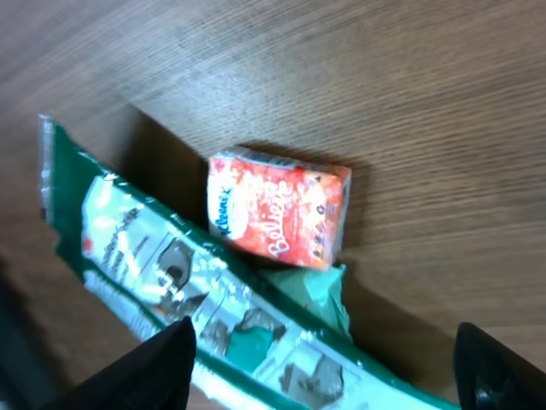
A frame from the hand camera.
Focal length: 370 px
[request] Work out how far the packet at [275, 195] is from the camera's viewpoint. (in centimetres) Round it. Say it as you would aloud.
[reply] nineteen centimetres
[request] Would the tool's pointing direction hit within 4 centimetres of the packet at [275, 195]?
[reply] yes
